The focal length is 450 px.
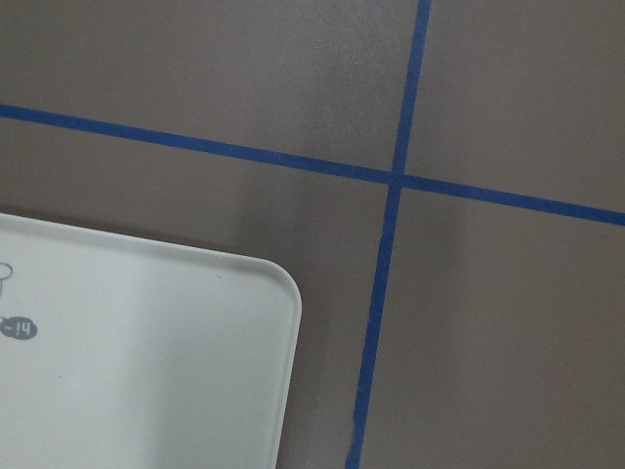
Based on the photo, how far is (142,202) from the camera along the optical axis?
1.139 ft

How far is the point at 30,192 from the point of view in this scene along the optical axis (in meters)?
0.348

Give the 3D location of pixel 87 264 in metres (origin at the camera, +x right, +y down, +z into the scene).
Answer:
(-0.169, 0.024, 0.338)

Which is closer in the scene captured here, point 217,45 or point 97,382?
point 97,382

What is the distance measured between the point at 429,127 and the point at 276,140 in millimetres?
120

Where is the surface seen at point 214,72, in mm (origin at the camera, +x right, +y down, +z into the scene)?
(-79, -128, 360)

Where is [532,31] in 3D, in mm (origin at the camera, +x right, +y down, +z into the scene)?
(179, -163, 365)

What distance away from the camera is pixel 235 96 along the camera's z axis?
358 mm

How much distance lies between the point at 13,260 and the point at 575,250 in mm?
427

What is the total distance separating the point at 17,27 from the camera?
0.363 meters

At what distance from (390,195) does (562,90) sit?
16.4 cm

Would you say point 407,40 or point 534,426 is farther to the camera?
point 407,40

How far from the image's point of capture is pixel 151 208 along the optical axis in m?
0.347

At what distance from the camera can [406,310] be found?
339 millimetres

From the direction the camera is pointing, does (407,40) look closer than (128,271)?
No

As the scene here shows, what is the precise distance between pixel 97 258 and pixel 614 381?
397mm

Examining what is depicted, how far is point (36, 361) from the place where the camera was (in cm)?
33.0

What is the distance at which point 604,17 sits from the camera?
367 millimetres

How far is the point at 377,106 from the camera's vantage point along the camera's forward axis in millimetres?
357

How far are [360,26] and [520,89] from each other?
0.137m

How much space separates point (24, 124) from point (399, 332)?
33.4 centimetres
